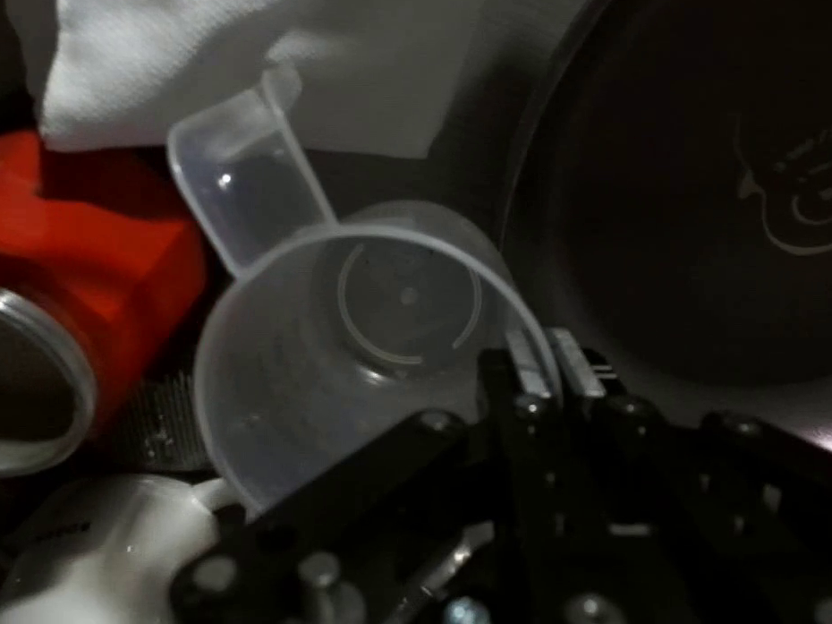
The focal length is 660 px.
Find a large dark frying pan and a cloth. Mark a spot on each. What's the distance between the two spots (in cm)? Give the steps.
Large dark frying pan: pixel (744, 224), depth ~ 29.2 cm
Cloth: pixel (144, 47), depth ~ 18.0 cm
Offset across the image ~ 22.4 cm
Depth offset = 29.2 - 18.0 = 11.2 cm
Total distance = sqrt(offset across the image**2 + depth offset**2) = sqrt(22.4**2 + 11.2**2) = 25.0 cm
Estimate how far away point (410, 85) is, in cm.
23.3
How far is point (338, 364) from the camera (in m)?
0.222
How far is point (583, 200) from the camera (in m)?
0.281
